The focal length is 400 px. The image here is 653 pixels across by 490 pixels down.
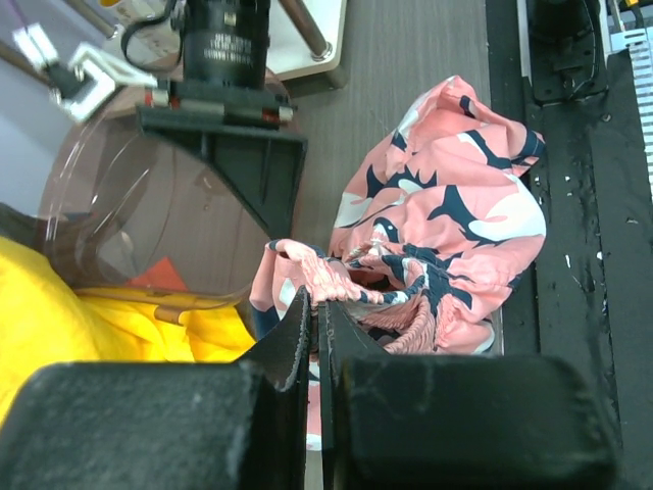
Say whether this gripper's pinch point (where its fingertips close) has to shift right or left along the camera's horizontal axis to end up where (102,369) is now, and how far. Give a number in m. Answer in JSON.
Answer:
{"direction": "left", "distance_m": 0.016}

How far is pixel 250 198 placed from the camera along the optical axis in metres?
0.271

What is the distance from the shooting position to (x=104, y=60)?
248 millimetres

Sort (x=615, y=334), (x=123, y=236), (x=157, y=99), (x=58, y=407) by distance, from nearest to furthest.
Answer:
1. (x=58, y=407)
2. (x=157, y=99)
3. (x=615, y=334)
4. (x=123, y=236)

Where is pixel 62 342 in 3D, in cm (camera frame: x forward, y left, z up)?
(40.6, 27.1, -9.8)

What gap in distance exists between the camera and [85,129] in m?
0.617

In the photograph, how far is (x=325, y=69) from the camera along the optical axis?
1.729 ft

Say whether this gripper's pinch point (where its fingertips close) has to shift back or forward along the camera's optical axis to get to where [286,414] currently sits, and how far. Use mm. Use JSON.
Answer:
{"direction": "back", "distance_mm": 100}

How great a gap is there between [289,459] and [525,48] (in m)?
0.549

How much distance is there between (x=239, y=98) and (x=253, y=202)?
6.8 cm

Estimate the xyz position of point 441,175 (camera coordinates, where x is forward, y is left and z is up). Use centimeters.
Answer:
(37.4, -10.6, 6.7)

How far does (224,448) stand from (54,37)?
879 mm

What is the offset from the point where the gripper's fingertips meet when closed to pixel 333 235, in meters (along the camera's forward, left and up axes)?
(0.351, -0.010, 0.033)

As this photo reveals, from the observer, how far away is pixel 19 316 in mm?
385

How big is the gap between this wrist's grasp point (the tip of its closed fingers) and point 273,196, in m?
0.141

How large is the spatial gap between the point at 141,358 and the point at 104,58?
37.7 cm

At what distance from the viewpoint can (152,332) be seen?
19.87 inches

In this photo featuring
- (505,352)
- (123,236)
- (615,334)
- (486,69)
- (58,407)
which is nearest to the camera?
(58,407)

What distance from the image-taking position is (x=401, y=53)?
0.547 m

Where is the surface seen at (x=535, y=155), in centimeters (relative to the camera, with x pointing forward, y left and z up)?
(43.0, -22.5, 9.9)

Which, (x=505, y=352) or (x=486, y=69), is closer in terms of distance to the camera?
(x=505, y=352)

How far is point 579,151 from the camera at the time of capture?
41.9cm

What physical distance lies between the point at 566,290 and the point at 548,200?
3.80 inches

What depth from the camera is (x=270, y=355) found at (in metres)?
0.085

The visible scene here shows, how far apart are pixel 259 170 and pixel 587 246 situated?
33.3cm

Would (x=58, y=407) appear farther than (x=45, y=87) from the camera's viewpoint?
No

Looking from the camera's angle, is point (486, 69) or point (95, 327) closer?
point (95, 327)
